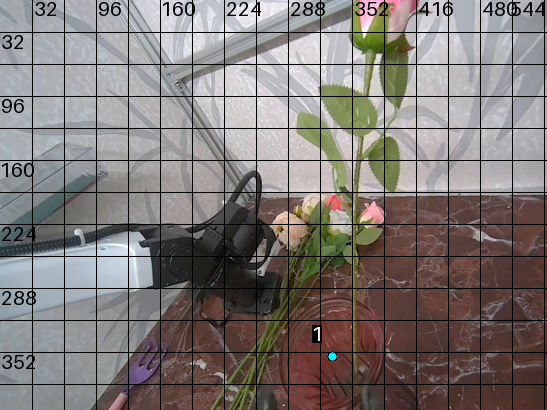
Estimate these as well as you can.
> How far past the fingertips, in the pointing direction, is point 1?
about 15.8 cm
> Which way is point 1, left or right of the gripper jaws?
right
